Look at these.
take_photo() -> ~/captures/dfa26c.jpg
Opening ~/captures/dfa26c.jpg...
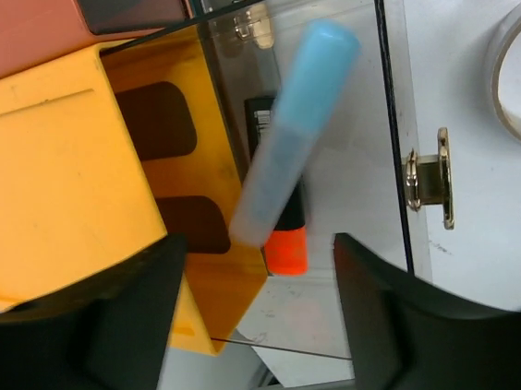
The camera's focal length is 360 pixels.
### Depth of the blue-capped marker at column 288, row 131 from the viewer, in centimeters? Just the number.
16.8

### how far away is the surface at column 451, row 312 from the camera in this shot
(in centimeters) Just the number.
6.5

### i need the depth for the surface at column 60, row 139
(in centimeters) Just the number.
17.6

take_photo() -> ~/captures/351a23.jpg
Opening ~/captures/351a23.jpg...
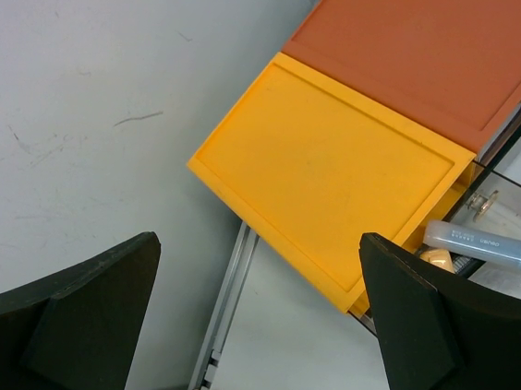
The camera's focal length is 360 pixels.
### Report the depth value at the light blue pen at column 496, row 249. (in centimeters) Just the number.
27.9

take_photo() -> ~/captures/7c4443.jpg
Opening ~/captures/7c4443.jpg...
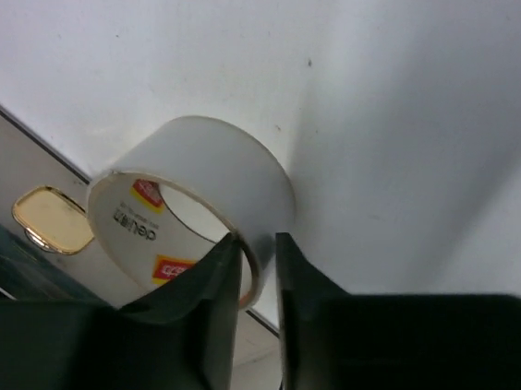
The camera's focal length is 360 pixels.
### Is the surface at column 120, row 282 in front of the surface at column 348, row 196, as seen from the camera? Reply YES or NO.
NO.

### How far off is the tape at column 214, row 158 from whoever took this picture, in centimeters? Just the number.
13.6

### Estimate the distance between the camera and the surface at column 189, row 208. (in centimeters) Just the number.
19.6

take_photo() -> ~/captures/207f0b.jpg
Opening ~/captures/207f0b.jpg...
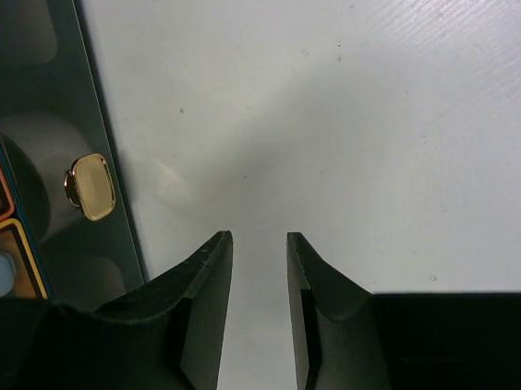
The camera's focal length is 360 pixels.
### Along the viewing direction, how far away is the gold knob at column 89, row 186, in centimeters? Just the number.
21.1

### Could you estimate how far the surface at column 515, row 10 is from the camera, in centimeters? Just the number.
16.0

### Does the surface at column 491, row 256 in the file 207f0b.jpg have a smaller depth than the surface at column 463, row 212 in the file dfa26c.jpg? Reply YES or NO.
YES.

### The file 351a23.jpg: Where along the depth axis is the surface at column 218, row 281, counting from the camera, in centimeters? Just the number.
64.4

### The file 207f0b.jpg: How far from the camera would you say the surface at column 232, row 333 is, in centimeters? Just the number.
28.6

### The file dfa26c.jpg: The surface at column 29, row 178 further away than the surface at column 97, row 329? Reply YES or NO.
YES.

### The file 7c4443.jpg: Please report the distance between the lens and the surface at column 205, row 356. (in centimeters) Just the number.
6.7

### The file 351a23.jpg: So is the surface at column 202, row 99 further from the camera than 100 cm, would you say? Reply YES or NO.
NO.

